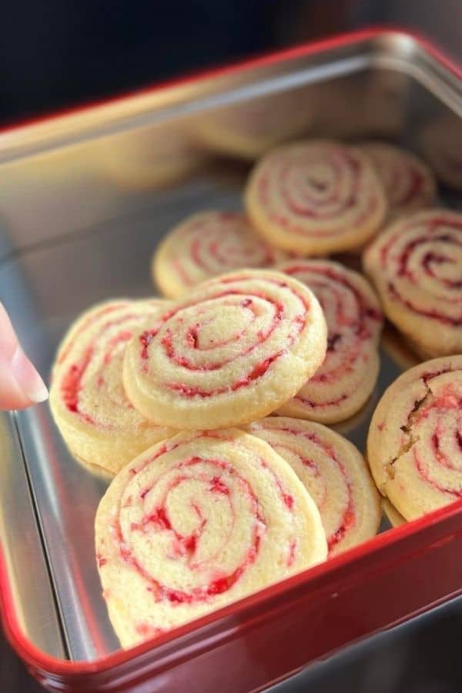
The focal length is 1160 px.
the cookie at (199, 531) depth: 31.4 cm
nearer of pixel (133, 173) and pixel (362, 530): Pixel (362, 530)
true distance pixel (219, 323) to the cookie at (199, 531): 6.6 cm
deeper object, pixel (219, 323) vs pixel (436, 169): Pixel (436, 169)
